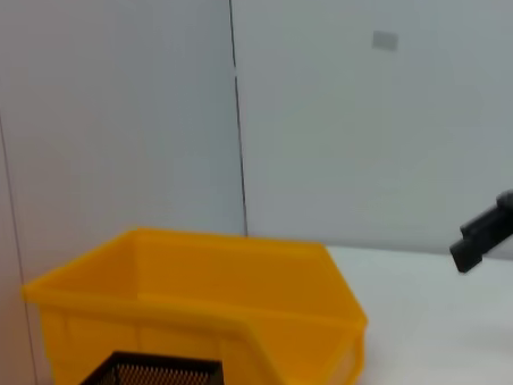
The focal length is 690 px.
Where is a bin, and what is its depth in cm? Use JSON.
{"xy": [204, 299], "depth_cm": 59.3}
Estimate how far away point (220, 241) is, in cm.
58.2
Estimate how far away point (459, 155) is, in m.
0.83
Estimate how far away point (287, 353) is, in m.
0.57
